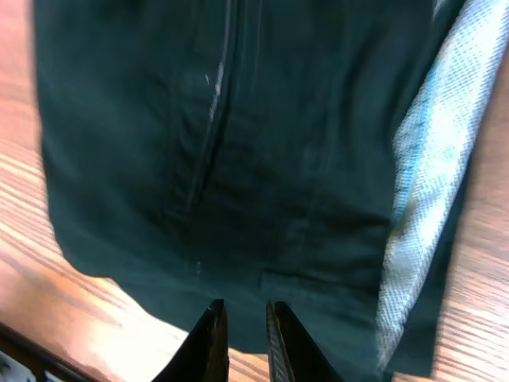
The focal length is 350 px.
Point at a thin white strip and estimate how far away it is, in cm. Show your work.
Location: (437, 181)
Edge pixels: (397, 167), (458, 187)
Span in the image = √((458 − 397)² + (187 − 167)²) = 64 px
True span ≈ 3.2 cm
Depth = focal length × true span / span in the image = 350 × 3.2 / 64 = 17.5 cm
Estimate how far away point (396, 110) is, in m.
0.170
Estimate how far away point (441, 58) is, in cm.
15.7
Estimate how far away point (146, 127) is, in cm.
23.4
